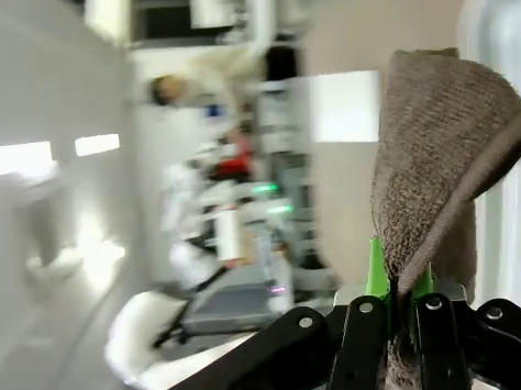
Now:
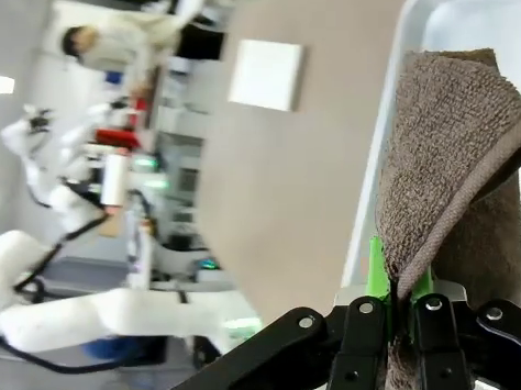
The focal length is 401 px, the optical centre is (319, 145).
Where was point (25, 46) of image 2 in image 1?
[121, 102]
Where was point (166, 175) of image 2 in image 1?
[287, 199]
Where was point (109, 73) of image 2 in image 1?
[208, 107]
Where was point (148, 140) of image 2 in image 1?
[262, 168]
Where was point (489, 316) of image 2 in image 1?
on the gripper
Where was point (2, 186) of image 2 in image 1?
[129, 235]
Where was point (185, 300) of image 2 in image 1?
hidden
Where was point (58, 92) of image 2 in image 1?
[165, 137]
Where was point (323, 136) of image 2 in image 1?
hidden
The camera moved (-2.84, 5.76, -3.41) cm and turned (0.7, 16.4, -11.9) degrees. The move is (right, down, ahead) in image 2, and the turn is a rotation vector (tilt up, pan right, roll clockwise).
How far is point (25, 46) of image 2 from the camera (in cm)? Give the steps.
In image 1: (121, 102)
Lens distortion: too large to triangulate
Estimated depth ≈ 407.6 cm
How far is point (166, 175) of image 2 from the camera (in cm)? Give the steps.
In image 1: (287, 199)
Lens distortion: too large to triangulate
Estimated depth ≈ 220.5 cm
